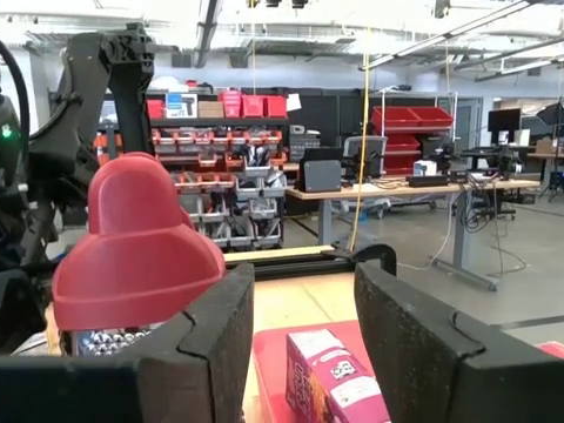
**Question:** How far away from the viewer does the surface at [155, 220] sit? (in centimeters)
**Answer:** About 15.7cm

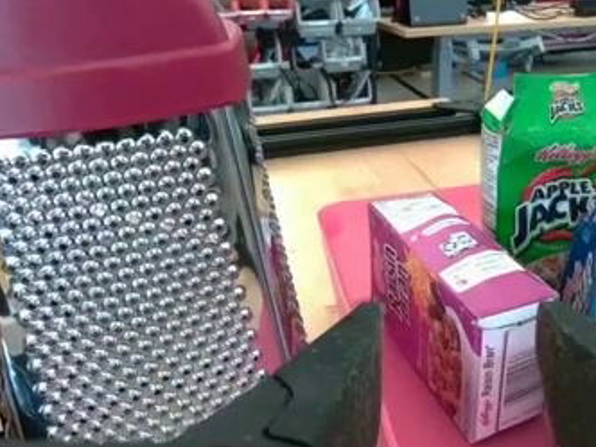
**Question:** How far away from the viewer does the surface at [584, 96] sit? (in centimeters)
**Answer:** About 29.0cm

